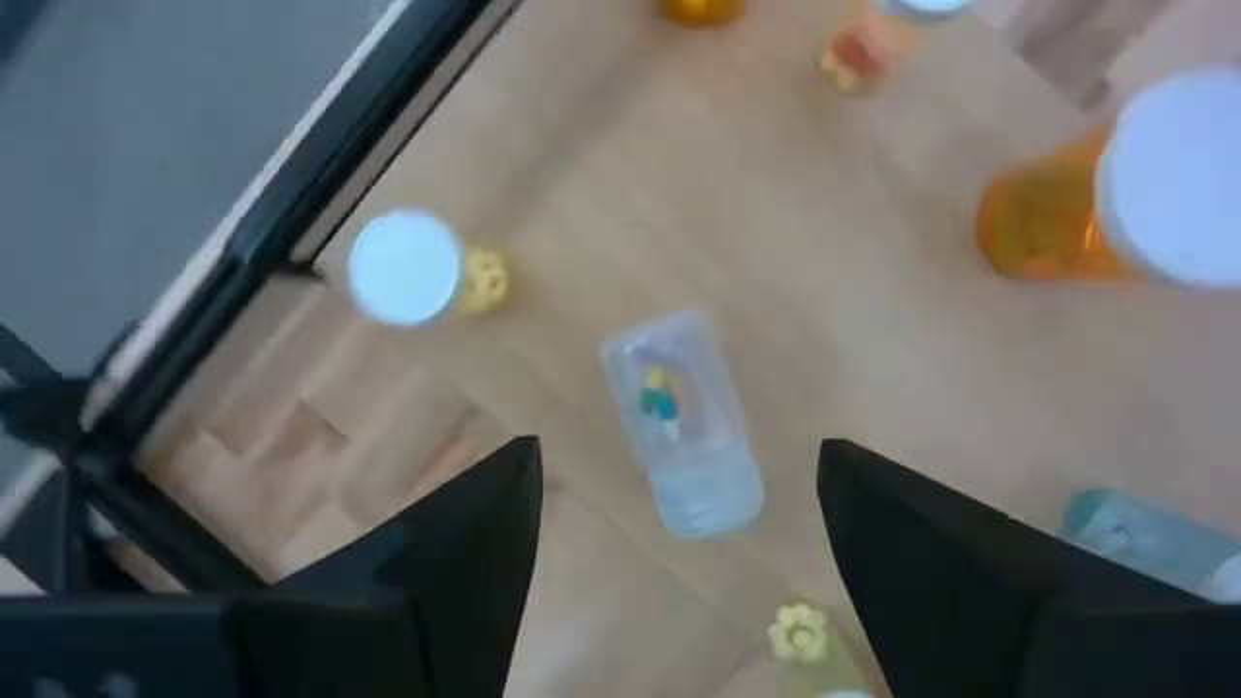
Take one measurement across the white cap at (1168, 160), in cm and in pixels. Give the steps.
Physical span ≈ 4.0 cm
Endpoints: (1168, 82), (1168, 278)
Span in the image = 278 − 82 = 196 px
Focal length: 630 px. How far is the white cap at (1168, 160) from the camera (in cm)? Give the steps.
Depth = focal length × physical span ÷ span in the image = 630 × 4.0 ÷ 196 = 12.9 cm
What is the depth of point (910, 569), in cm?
7.8
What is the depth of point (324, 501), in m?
0.363
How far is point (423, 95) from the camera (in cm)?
18.5
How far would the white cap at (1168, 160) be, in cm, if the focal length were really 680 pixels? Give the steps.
Depth = focal length × physical span ÷ span in the image = 680 × 4.0 ÷ 196 = 13.9 cm
